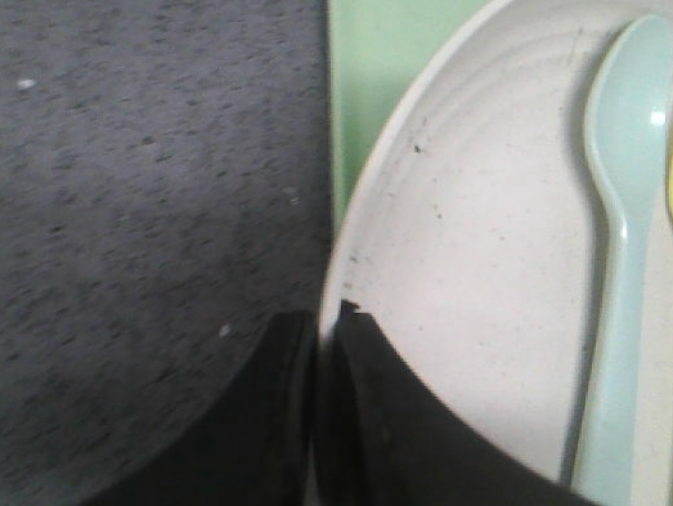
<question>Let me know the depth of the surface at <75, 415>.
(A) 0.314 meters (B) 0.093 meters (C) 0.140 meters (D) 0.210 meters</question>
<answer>(D)</answer>
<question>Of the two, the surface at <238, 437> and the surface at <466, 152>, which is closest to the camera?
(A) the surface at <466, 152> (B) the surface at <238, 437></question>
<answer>(B)</answer>
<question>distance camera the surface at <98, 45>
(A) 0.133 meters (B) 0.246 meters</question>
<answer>(B)</answer>
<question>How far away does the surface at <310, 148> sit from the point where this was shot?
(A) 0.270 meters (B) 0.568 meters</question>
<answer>(A)</answer>
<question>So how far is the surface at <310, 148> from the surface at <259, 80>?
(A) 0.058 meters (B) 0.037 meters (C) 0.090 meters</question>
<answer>(B)</answer>
